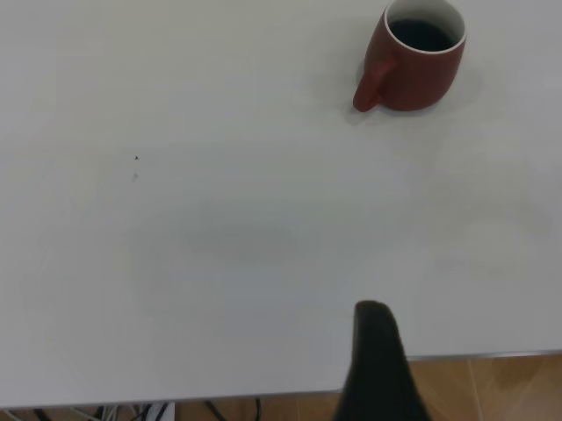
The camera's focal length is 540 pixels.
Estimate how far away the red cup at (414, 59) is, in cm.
52.2
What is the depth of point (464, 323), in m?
0.475
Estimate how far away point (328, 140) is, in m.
0.556
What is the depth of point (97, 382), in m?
0.447
